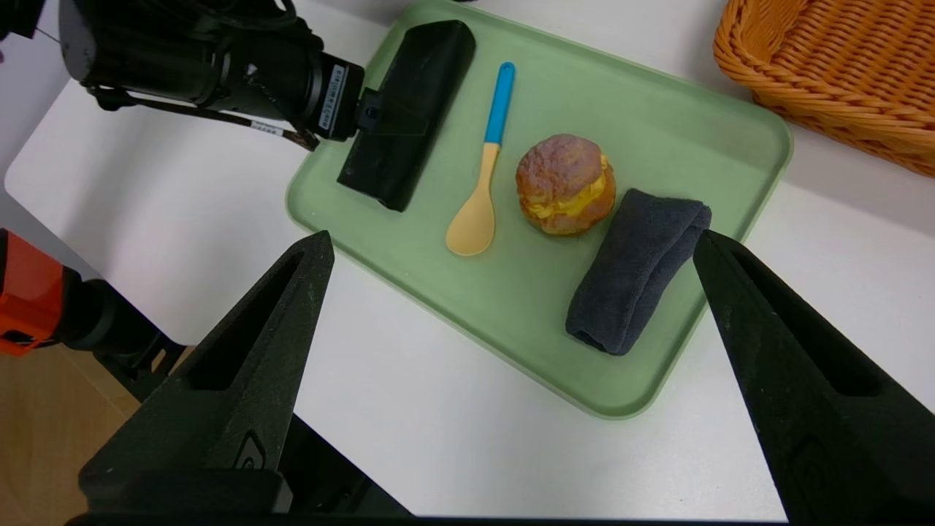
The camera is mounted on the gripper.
**Question:** Please check if the bun's width goes beyond 3 centimeters.
**Answer:** yes

**Question:** Now find how far the bun at (566,185) is from the blue handle at (508,70). I need it in centimetres.
**Answer:** ~14.6 centimeters

**Question:** What's the camera depth reading for the blue handle (centimetres)?
**Answer:** ~42.5 centimeters

